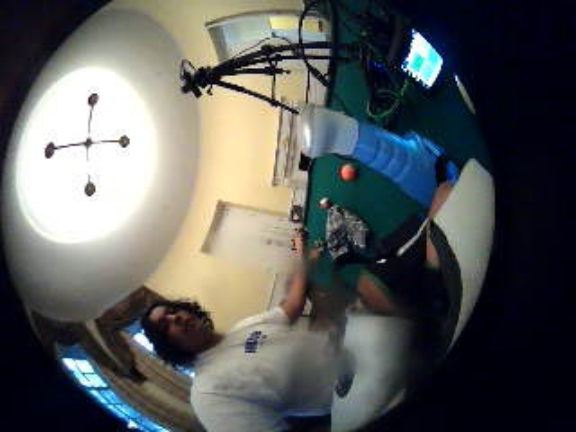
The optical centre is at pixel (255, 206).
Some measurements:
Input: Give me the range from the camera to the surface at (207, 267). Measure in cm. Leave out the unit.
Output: 310.7
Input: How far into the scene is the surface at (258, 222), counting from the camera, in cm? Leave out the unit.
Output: 369.6
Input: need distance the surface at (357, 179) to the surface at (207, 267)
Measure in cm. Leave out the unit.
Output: 346.2
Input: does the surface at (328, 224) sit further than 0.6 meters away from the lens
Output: no
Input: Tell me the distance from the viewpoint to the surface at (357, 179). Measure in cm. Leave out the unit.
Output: 40.3
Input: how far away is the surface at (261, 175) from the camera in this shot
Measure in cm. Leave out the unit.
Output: 349.5
